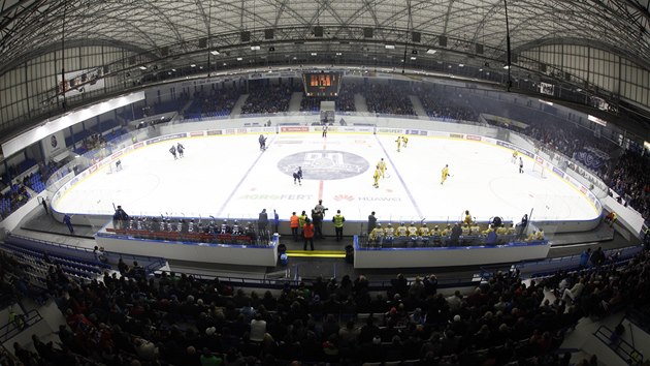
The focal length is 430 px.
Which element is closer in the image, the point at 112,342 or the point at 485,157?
the point at 112,342

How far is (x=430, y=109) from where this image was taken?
45.5m

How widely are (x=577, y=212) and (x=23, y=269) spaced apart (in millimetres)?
23868

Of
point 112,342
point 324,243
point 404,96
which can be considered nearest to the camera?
point 112,342

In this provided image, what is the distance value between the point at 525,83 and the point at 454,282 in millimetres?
33650

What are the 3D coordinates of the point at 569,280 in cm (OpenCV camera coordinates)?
(739, 295, 1302)

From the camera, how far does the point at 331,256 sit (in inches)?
665

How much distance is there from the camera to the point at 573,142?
118ft

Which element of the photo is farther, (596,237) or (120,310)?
(596,237)

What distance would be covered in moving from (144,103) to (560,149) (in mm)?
43105

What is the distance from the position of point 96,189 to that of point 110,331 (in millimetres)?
19238

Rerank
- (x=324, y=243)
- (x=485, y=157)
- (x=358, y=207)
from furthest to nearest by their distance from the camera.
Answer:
(x=485, y=157), (x=358, y=207), (x=324, y=243)

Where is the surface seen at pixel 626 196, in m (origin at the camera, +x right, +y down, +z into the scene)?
(16.49, 0.76, 23.48)

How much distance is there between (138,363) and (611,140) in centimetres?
3801

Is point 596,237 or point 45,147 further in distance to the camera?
point 45,147

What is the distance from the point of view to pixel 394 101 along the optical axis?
46.7 m

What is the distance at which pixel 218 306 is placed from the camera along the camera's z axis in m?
11.3

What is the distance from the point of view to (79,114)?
106ft

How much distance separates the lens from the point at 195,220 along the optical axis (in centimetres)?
1803

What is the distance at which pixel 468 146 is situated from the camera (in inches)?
1355

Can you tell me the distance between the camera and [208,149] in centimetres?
3353

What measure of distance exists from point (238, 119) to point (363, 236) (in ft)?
84.6

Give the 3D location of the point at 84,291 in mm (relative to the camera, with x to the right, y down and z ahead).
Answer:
(-6387, 2858, 11391)
